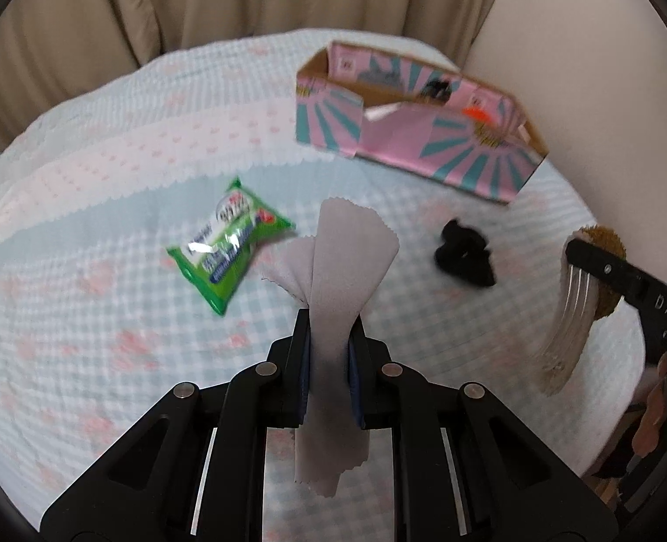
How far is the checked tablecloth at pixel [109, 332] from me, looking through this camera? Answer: 18.6 centimeters.
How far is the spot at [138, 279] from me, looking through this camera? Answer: 21.6 centimeters.
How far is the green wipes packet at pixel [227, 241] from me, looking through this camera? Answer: 20.4 centimeters.
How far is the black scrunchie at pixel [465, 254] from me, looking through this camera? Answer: 24.0 centimeters.
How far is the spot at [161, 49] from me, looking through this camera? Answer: 47.4 centimeters.
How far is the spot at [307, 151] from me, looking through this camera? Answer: 31.7 centimeters.
